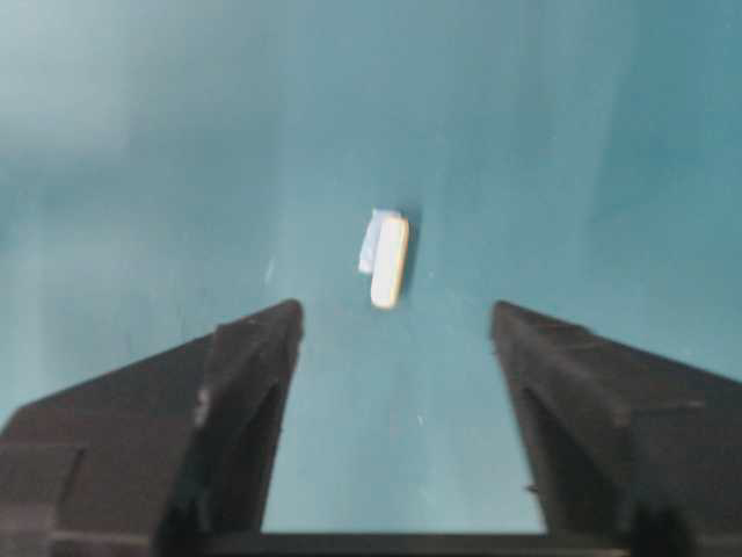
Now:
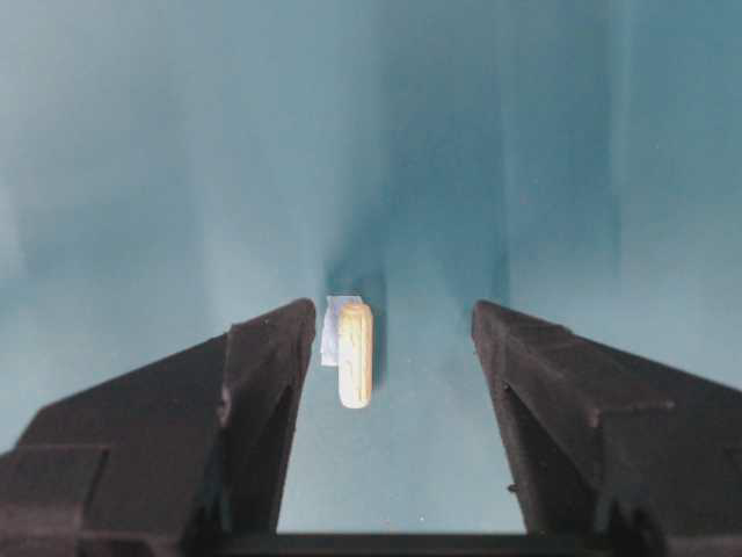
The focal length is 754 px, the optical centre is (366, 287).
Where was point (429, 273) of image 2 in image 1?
[462, 204]
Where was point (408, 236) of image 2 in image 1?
[450, 171]
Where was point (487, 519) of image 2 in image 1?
[478, 422]
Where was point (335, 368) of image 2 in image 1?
[370, 274]
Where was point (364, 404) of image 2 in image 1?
[392, 305]
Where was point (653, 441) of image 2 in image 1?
on the gripper
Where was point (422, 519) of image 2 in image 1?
[424, 415]
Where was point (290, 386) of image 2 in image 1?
on the gripper
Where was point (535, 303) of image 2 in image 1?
[543, 240]
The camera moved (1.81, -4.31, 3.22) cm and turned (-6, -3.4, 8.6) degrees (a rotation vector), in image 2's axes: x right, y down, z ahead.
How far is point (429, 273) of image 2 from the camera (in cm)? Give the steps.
Match in image 1: (462, 204)
Lens distortion: small
With the camera's turn undone = (462, 204) rotated by (6, 3.4, -8.6) degrees = (490, 105)
Parallax in y = 105 - 273 = -168 px
Pixels from centre = 105 - 287 = -182 px
Depth = (focal length * move down - pixels from centre * move ahead) / parallax = (754 * (-4.31) - (-182) * 3.22) / (-168) = (-3249.74 - (-586.04)) / (-168) = -2663.7 / (-168) = 15.9 cm
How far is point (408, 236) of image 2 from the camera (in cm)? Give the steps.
Match in image 1: (450, 171)
Lens distortion: small
With the camera's turn undone = (450, 171) rotated by (6, 3.4, -8.6) degrees = (473, 72)
Parallax in y = 72 - 236 = -164 px
Pixels from centre = 72 - 287 = -215 px
Depth = (focal length * move down - pixels from centre * move ahead) / parallax = (754 * (-4.31) - (-215) * 3.22) / (-164) = (-3249.74 - (-692.3)) / (-164) = -2557.44 / (-164) = 15.6 cm
